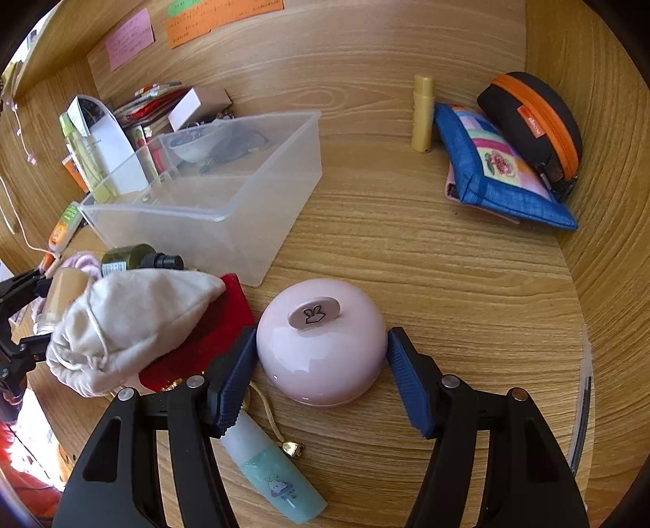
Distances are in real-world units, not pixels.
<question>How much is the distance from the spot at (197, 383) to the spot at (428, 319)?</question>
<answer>~14 cm</answer>
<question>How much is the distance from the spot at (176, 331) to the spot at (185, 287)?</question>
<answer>~3 cm</answer>
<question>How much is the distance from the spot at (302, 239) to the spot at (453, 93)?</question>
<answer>~29 cm</answer>
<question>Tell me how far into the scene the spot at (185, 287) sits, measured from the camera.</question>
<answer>~13 cm</answer>
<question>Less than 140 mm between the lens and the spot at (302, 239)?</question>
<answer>no</answer>
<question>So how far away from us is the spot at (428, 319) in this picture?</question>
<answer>~15 cm</answer>
